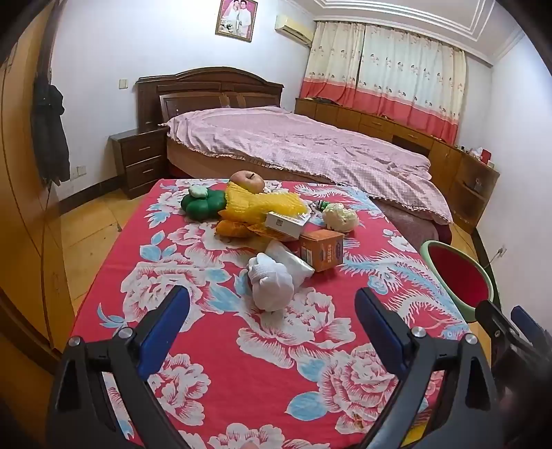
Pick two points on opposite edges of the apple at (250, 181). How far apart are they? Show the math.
Physical size: about 6.5 cm
Edge pixels: (234, 173), (263, 188)
Size in the image = sqrt((263 - 234)^2 + (188 - 173)^2) = 33 px
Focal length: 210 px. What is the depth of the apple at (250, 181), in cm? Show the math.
Distance from the camera = focal length * physical size / size in the image = 210 * 6.5 / 33 = 41.4 cm
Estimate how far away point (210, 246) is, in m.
0.317
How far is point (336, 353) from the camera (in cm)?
19.5
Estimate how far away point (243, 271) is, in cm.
28.4
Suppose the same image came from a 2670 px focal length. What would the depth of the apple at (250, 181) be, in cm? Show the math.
Distance from the camera = focal length * physical size / size in the image = 2670 * 6.5 / 33 = 525.9 cm
